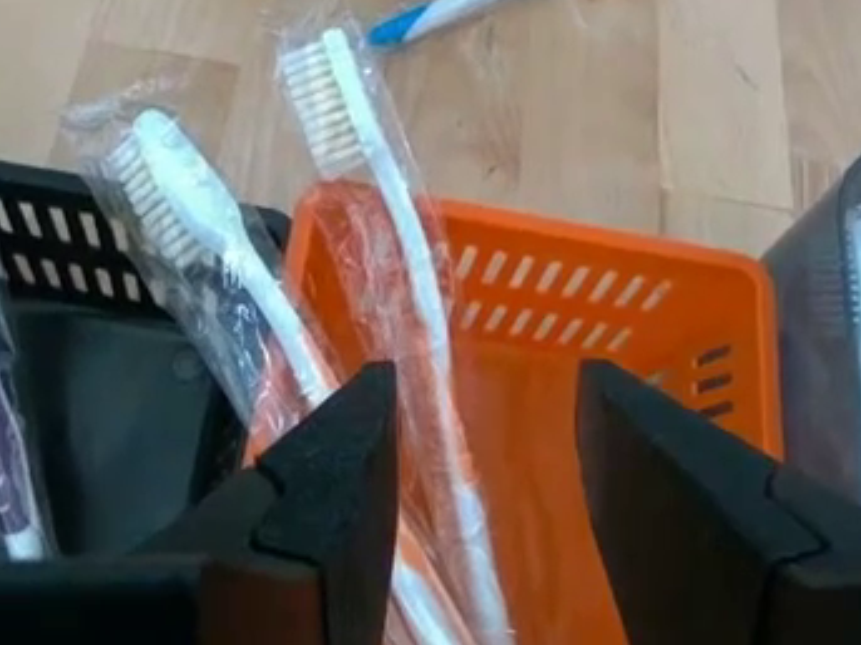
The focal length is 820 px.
Q1. to point at the wrapped toothbrush at (350, 164) how must the gripper move in left right and up down
(Unit: millimetres) Digits only. Positive means right and up.
A1. [-23, 13]

Q2. Sideways distance, fingertips to the orange tray at (679, 289) (millimetres)? Digits only. Count right as positive.
A2. 56

Q3. find the forward offset of the orange tray at (679, 289) from the fingertips along the gripper's axis
(Unit: millimetres) Digits only.
A3. 87

Q4. Would a 100 mm advance of the TCP along its approach vector fall short of the wrapped toothbrush at (350, 164)? (yes/no)
A4. No.

